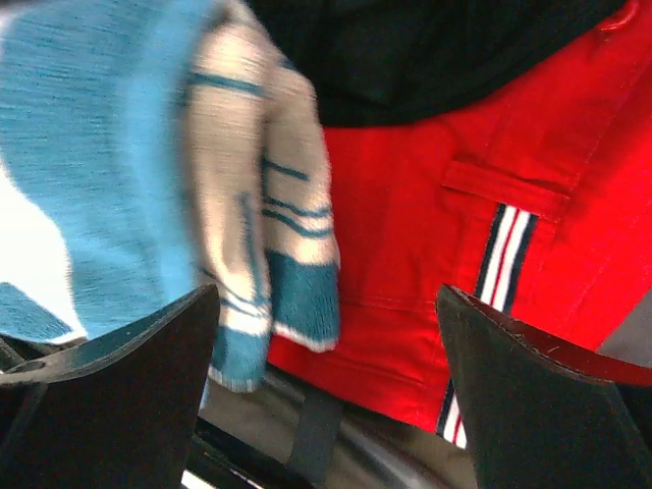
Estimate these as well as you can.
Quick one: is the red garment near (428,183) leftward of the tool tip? No
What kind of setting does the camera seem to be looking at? A pile of clothes or fabric
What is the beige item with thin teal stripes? A knitted piece of fabric, possibly a sock
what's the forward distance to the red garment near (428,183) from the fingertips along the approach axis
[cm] 6.6 cm
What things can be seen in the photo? Red garment, black cloth, blue and white cloth, striped beige knit, two dark gripper fingers
